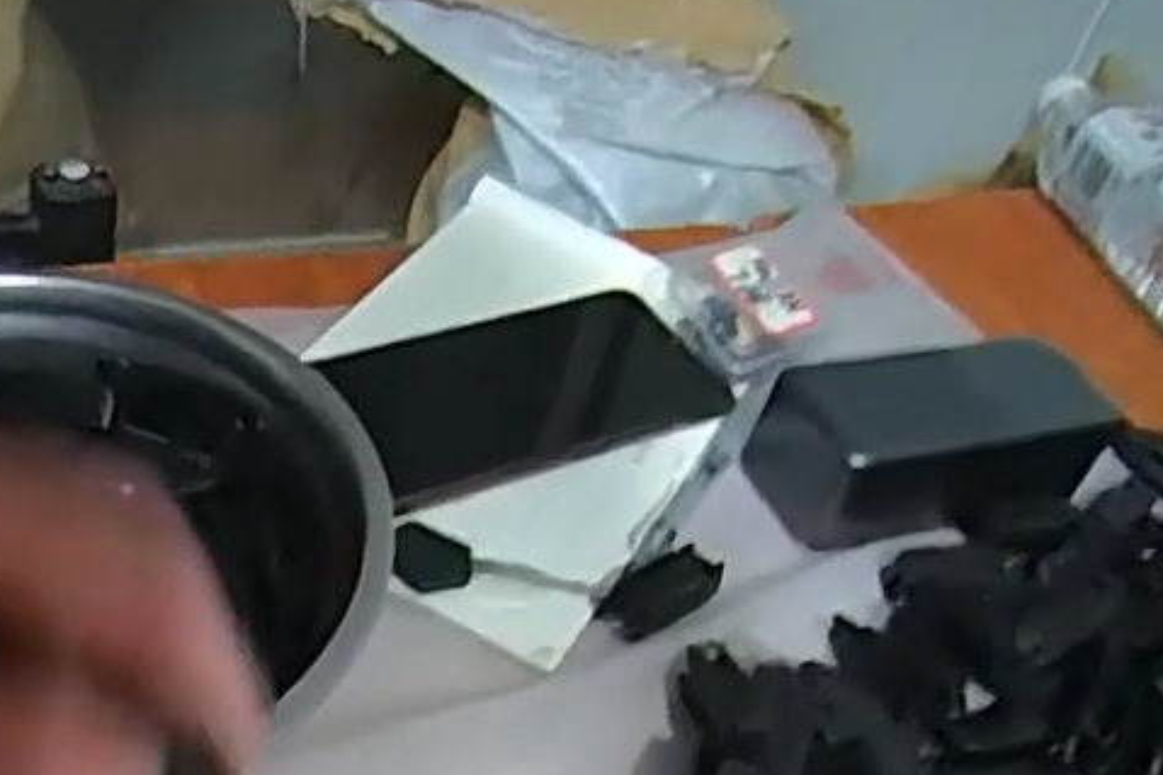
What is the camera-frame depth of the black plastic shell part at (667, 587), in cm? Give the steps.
Edges: (611, 622), (717, 560)
True span across the line of sight ≈ 4.1 cm
Span in the image = √((717 − 611)² + (622 − 560)²) = 123 px
Focal length ≈ 1360 px
Depth = focal length × true span / span in the image = 1360 × 4.1 / 123 = 45.3 cm
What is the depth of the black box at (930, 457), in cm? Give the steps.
Edges: (742, 469), (1116, 408)
True span across the line of sight ≈ 14.2 cm
Span in the image = √((1116 − 742)² + (469 − 408)²) = 379 px
Depth = focal length × true span / span in the image = 1360 × 14.2 / 379 = 51.0 cm
